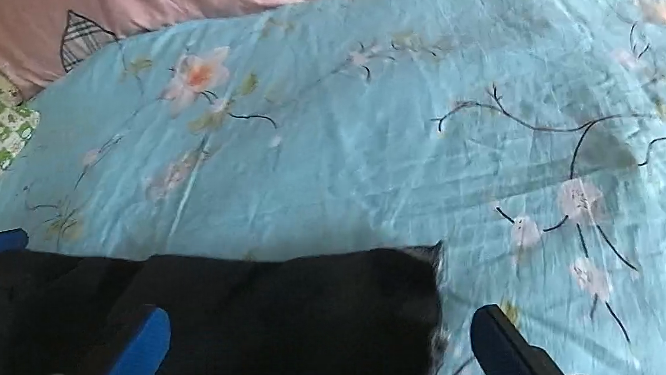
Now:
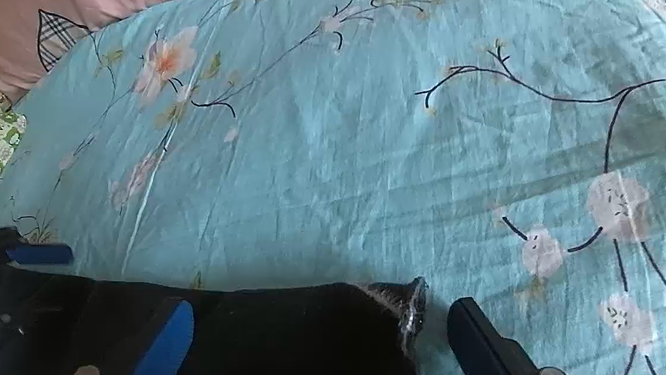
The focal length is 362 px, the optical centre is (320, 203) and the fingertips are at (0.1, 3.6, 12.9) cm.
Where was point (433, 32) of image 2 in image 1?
[444, 72]
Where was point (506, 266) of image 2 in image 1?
[500, 239]
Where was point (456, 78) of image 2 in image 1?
[462, 110]
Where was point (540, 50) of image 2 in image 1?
[527, 92]
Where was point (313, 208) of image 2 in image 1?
[353, 199]
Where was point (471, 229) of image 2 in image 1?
[474, 215]
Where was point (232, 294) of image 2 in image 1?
[284, 263]
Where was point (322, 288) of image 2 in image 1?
[364, 253]
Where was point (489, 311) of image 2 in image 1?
[489, 269]
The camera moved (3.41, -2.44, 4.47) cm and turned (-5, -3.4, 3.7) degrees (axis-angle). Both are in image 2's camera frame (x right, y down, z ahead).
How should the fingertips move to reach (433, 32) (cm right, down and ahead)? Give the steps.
Same point in image 1: (444, 72)
Lens distortion: significant, but it mostly cancels in the depth
Without the rotation = (444, 72) rotated by (5, 3.4, -3.7) degrees = (463, 23)
Disparity in x = 463 - 433 = 30 px
Pixels from centre = 463 - 320 = 143 px
Depth = (focal length * move right - pixels from centre * move ahead) / disparity = (362 * 3.41 - 143 * 4.47) / 30 = (1234.42 - 639.21) / 30 = 595.21 / 30 = 19.8 cm
Right of the camera ≈ 7.0 cm
Down from the camera ≈ -10.6 cm
From the fingertips = (right, down, depth) - fingertips = (7.0, -10.6, 19.8) - (0.1, 3.6, 12.9) = (6.9, -14.2, 6.9) cm
Would the fingertips close on that exact spot? no
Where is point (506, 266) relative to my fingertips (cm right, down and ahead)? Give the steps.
Same point in image 1: (500, 239)
Lens distortion: significant, but it mostly cancels in the depth
Without the rotation = (500, 239) rotated by (5, 3.4, -3.7) degrees = (528, 195)
Disparity in y = 195 - 266 = -71 px
Pixels from centre = 195 - 203 = -8 px
Depth = (focal length * move down - pixels from centre * move ahead) / disparity = (362 * (-2.44) - (-8) * 4.47) / (-71) = (-883.28 - (-35.76)) / (-71) = -847.52 / (-71) = 11.9 cm
Right of the camera ≈ 6.9 cm
Down from the camera ≈ 2.3 cm
From the fingertips = (right, down, depth) - fingertips = (6.9, 2.3, 11.9) - (0.1, 3.6, 12.9) = (6.8, -1.3, -1.0) cm
Would the fingertips close on that exact spot? no
